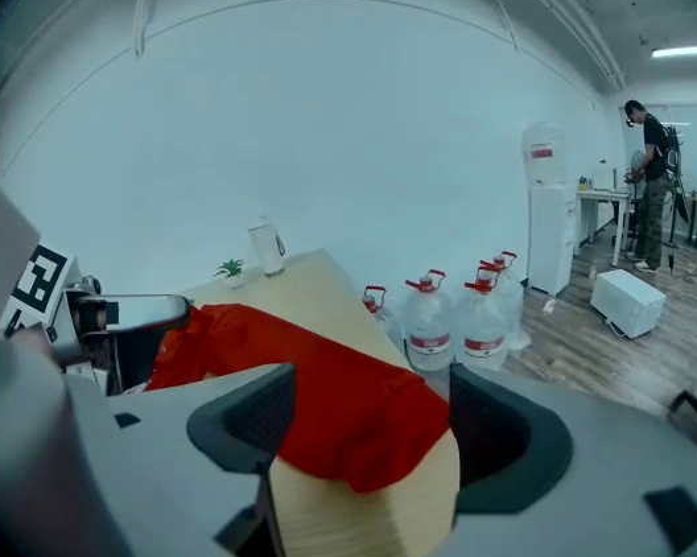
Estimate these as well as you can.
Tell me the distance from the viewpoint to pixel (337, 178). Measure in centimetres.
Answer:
82.6 cm
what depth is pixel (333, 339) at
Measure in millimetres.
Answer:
271 mm
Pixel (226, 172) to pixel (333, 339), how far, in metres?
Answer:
0.841 m
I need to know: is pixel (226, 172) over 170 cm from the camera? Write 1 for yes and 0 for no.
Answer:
0
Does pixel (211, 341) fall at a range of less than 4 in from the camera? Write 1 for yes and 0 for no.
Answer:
0
